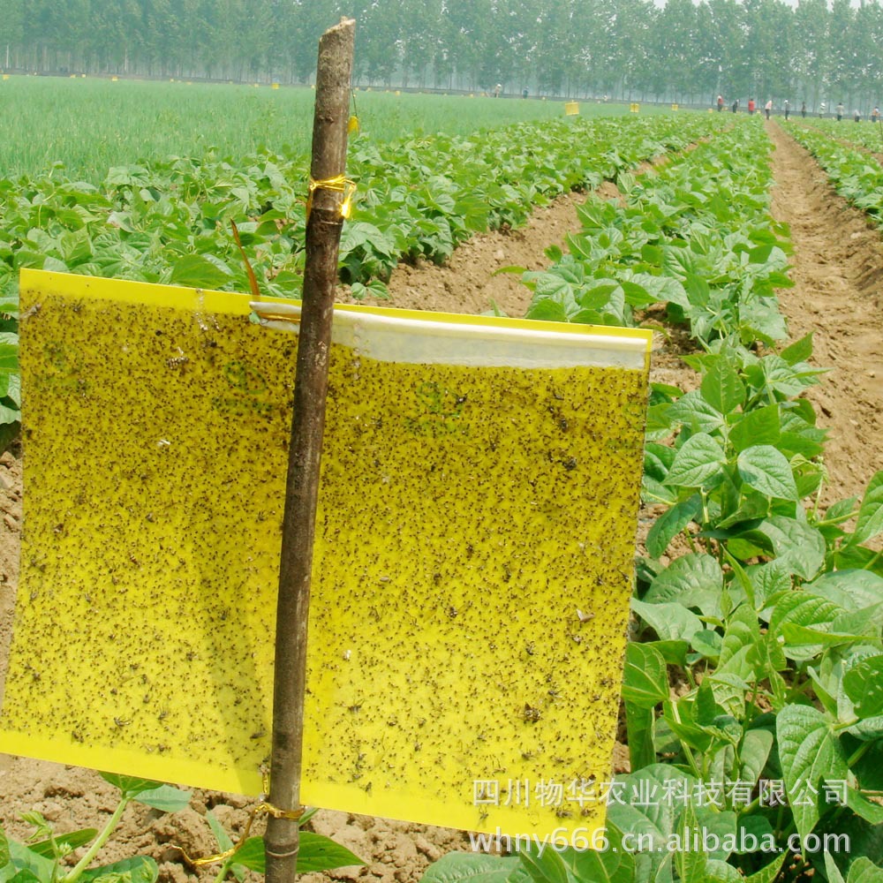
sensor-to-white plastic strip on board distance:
64.4 cm
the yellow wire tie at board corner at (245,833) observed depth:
65.9 cm
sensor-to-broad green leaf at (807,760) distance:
65.7 cm
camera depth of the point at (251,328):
66.0 cm
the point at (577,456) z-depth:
65.0 cm
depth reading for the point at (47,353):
68.0 cm
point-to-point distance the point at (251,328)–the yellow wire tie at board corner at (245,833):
23.7 cm
